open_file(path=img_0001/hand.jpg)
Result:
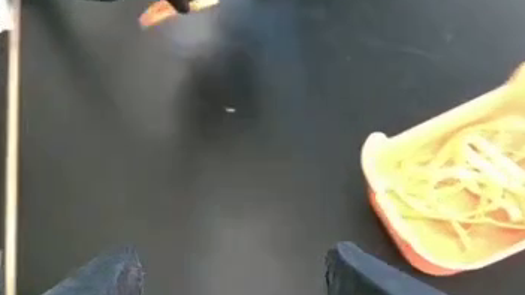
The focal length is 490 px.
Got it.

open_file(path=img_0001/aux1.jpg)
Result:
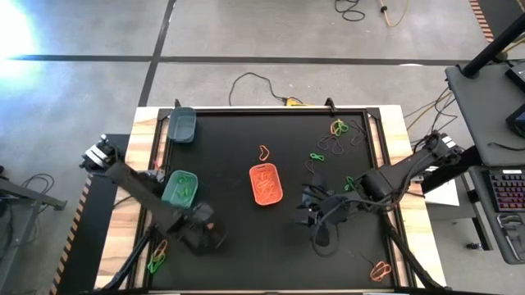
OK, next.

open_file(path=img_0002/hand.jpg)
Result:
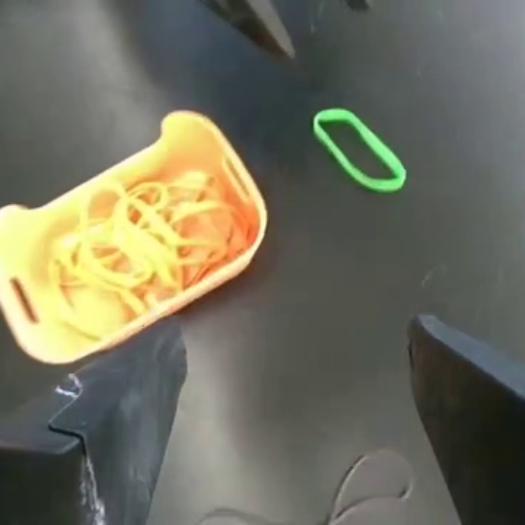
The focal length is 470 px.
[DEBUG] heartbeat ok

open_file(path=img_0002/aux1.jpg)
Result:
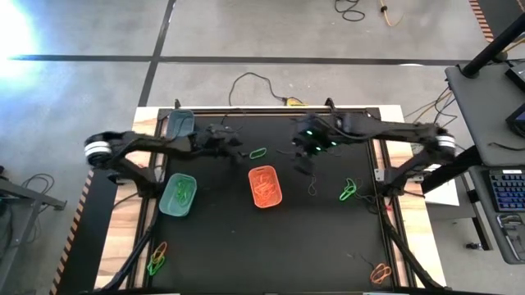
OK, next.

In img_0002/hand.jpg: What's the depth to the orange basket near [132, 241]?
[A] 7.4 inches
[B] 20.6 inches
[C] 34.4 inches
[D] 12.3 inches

D

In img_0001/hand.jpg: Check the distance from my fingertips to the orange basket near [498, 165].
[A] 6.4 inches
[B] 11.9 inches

B

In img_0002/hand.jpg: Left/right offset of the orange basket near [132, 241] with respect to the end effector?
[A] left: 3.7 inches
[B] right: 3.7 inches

A

